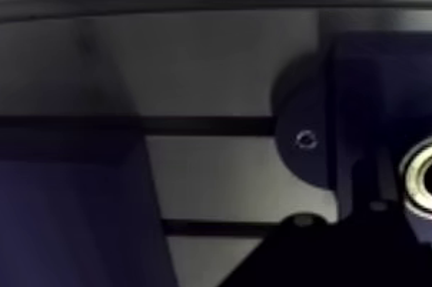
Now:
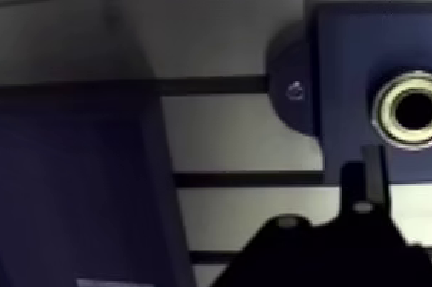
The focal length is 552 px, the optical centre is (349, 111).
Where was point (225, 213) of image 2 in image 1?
[222, 262]
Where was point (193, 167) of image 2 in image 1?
[186, 215]
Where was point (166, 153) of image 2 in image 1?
[154, 199]
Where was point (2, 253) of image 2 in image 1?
out of view
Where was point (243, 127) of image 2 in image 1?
[244, 174]
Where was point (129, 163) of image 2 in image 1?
[112, 209]
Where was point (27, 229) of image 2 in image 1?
[6, 268]
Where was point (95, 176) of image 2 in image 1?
[75, 220]
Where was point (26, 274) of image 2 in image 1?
out of view
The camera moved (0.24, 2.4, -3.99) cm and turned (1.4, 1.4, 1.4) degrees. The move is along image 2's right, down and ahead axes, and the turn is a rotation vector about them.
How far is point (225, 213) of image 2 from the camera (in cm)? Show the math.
Same point in image 1: (222, 262)
Lens distortion: too large to triangulate
Estimated depth ≈ 27.3 cm
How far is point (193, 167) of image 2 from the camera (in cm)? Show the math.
Same point in image 1: (186, 215)
Lens distortion: too large to triangulate
Estimated depth ≈ 26.1 cm
